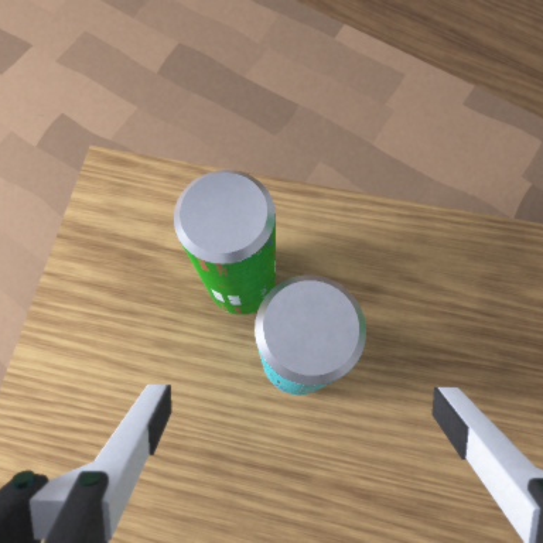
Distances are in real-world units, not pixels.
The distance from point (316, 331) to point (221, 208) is 7.8cm.
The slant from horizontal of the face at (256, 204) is 0 degrees.
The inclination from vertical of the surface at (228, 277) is 0 degrees.
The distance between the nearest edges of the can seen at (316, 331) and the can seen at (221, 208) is 2.0cm.
